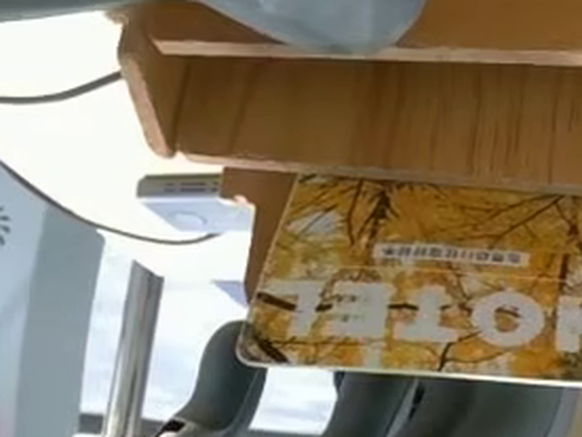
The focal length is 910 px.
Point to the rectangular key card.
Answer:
(445,281)

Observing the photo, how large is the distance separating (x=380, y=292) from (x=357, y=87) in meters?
0.041

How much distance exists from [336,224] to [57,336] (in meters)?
1.312

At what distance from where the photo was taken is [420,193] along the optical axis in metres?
0.154

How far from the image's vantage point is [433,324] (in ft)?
0.430

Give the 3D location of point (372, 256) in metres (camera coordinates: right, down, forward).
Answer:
(0.013, 0.006, 0.144)

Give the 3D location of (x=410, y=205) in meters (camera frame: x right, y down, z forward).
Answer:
(0.020, -0.002, 0.151)

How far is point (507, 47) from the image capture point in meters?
0.134

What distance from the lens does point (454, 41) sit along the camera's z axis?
0.449 feet

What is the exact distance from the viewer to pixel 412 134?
155 millimetres

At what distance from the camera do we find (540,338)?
0.412ft

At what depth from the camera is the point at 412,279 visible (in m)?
0.138

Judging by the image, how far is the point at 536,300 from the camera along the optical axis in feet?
0.431
